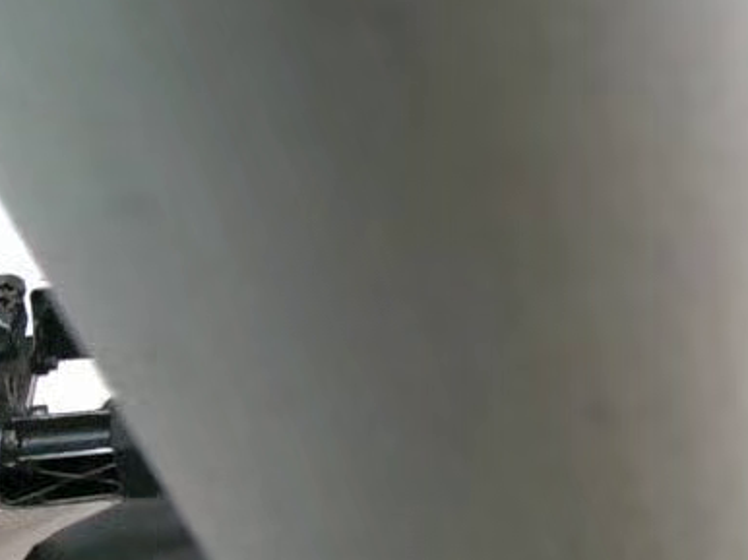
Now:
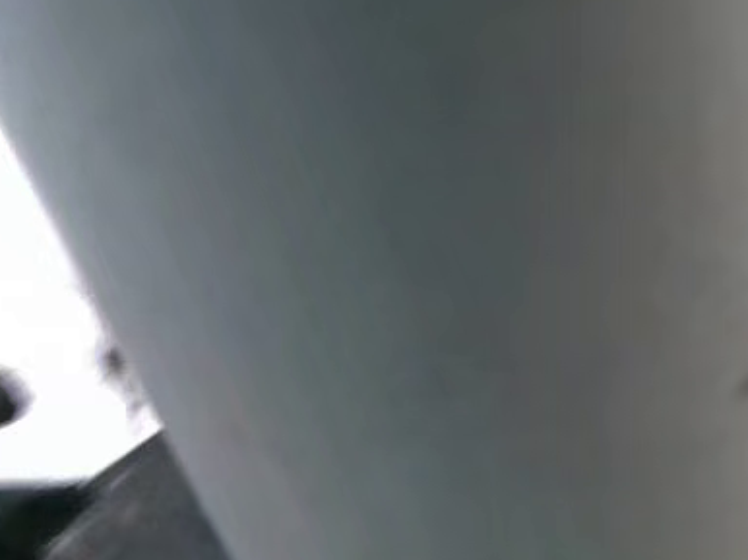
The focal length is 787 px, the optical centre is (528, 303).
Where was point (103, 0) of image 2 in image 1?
out of view
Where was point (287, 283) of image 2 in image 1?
out of view
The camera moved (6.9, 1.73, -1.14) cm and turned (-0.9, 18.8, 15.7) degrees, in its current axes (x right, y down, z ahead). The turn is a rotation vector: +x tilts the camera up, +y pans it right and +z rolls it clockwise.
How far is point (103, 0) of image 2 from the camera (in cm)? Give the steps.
Match in image 1: out of view, so can't triangulate
Estimated depth ≈ 4.1 cm
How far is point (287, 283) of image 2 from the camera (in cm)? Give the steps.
Match in image 1: out of view, so can't triangulate
Estimated depth ≈ 4.5 cm
